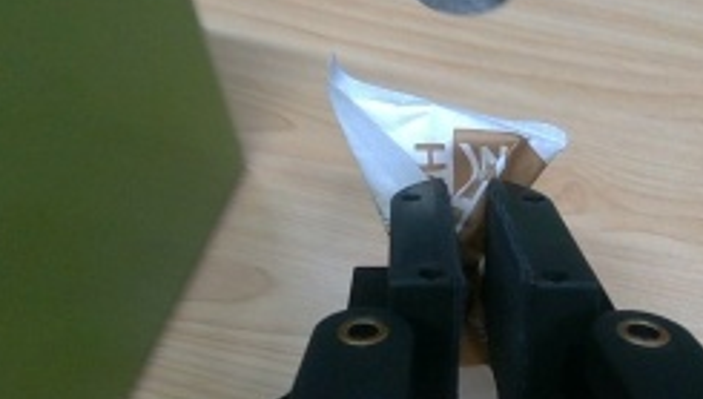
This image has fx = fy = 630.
[request] Roughly how far is the small white-and-brown sachet at (x=472, y=159) from the surface at (x=53, y=208) in the actual scene? In millimeters, please. Reply in plain English.
[reply] The segment joining the small white-and-brown sachet at (x=472, y=159) and the surface at (x=53, y=208) has a length of 87 millimeters.
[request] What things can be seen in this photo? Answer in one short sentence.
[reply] There is a black gripper, a white and brown packet, a large green object, part of a round grey object and a pale wood-grain surface.
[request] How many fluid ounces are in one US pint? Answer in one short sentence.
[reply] One US pint is 16 US fluid ounces.
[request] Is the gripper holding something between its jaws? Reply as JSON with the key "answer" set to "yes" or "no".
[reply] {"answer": "yes"}
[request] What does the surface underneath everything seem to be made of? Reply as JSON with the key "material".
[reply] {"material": "wood or wood-look laminate"}
[request] Tell me how far into the scene the small white-and-brown sachet at (x=472, y=159) sits, measured from the camera. In millimeters, please. Reply in plain English.
[reply] The small white-and-brown sachet at (x=472, y=159) has a depth from the camera of 112 millimeters.
